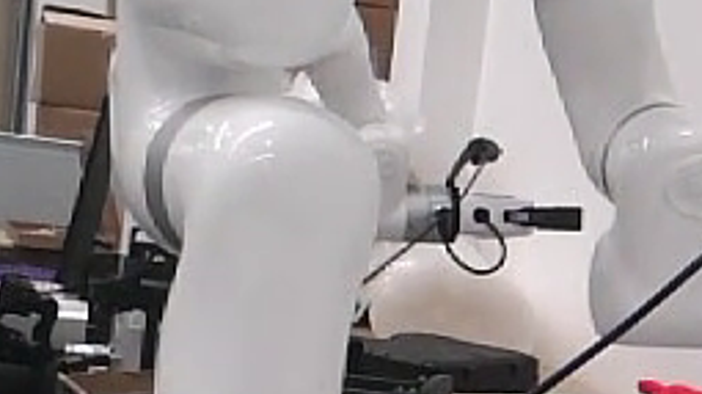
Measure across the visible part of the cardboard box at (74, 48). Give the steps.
Actual size ≈ 29.6 cm
Opposite edges: (65, 105), (81, 12)
Size in the image = √((81 − 65)² + (105 − 12)²) = 94 px
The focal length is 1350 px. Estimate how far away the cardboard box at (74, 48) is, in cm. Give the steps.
Distance = focal length × actual size ÷ size in the image = 1350 × 29.6 ÷ 94 = 425.1 cm
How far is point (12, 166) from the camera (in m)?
3.156
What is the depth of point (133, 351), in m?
1.538
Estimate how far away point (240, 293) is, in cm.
66.4
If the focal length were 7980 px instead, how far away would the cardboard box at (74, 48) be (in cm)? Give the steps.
Distance = focal length × actual size ÷ size in the image = 7980 × 29.6 ÷ 94 = 2512.9 cm
